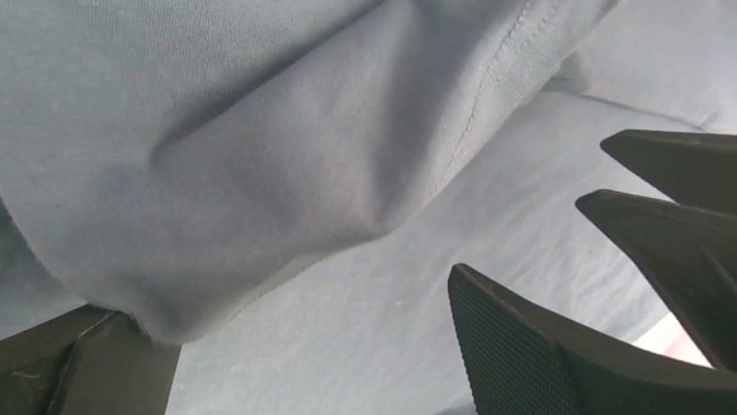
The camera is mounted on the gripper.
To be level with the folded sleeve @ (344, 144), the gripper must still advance 1.6 centimeters.
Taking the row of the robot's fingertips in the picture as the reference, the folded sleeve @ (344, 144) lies above it.
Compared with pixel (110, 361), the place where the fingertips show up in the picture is higher.
